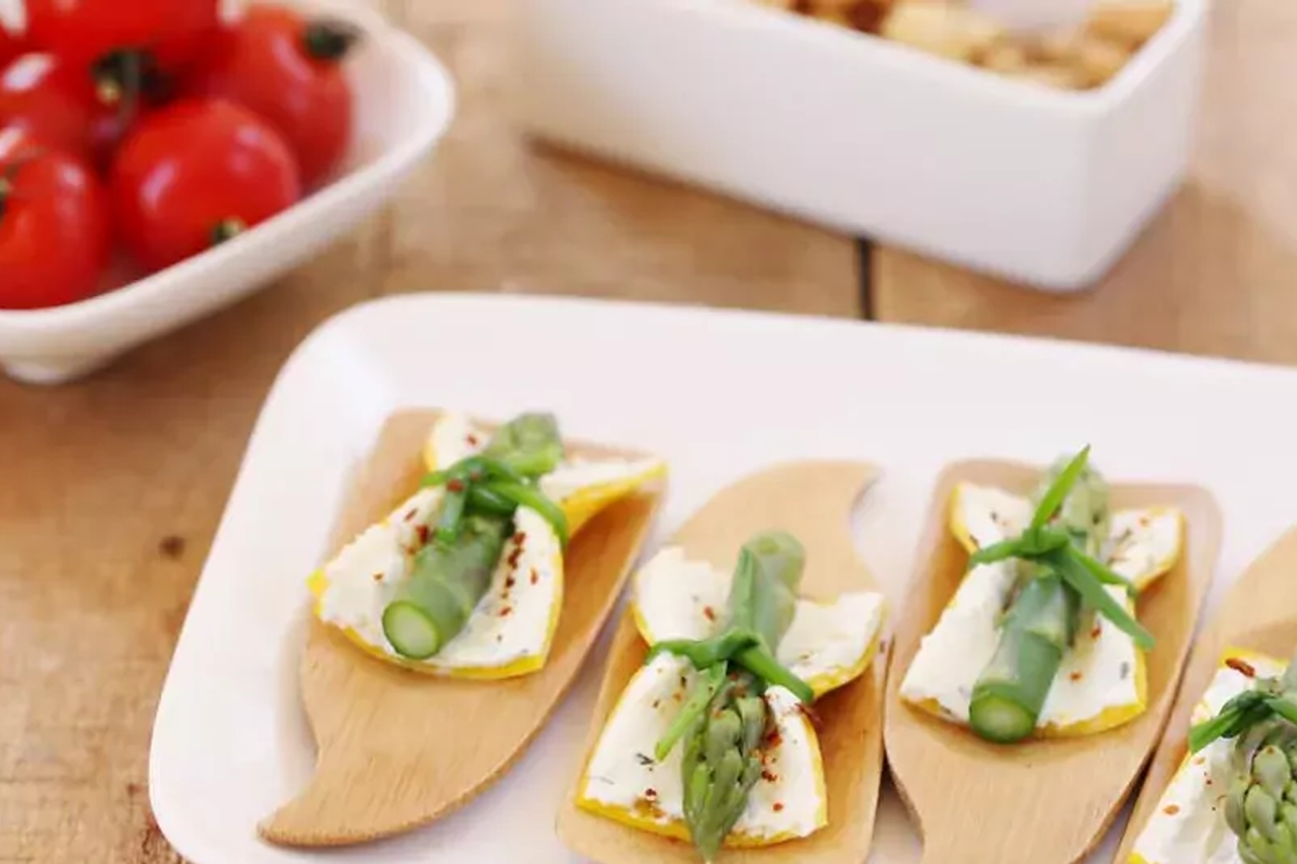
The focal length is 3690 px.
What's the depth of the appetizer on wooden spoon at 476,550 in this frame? roughly 77.8 cm
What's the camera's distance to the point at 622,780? roughly 73.1 cm
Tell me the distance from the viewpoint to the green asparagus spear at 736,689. roughly 74.2 cm
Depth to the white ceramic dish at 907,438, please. roughly 83.4 cm
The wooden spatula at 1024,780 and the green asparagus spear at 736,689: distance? roughly 6.1 cm
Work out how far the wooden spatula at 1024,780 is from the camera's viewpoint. roughly 73.9 cm
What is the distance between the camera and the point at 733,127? roughly 91.1 cm
